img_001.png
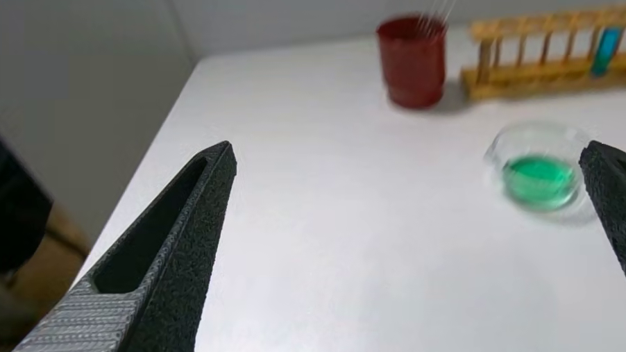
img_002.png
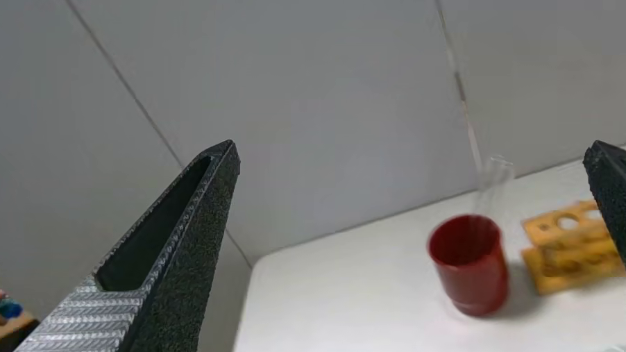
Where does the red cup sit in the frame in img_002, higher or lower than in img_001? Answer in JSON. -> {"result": "lower"}
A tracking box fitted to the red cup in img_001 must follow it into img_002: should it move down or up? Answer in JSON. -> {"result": "down"}
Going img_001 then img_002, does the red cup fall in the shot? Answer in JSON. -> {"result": "yes"}
